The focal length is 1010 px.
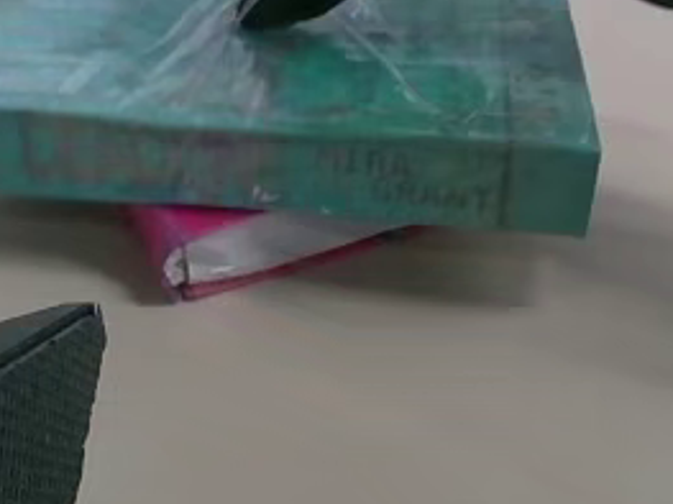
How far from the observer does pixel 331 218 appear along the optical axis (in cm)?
33.2

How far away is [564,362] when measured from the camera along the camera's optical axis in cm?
29.2

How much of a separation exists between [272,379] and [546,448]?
76 mm

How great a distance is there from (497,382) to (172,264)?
0.338 ft

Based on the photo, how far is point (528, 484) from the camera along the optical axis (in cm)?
24.7

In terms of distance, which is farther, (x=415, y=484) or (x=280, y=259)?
(x=280, y=259)

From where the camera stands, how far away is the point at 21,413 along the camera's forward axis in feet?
0.262

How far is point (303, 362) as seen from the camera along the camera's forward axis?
28.5 cm

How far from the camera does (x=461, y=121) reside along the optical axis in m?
0.306

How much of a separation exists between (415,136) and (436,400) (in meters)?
0.079

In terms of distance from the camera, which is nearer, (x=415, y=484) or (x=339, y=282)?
(x=415, y=484)

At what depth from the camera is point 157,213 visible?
1.048ft

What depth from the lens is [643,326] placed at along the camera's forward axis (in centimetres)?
31.0

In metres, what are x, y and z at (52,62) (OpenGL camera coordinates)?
(-0.095, 0.063, -0.338)

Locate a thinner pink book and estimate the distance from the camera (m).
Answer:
(272, 244), 0.325 m

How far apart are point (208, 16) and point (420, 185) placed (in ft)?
0.409

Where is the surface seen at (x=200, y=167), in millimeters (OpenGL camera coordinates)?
(-42, 26, -310)
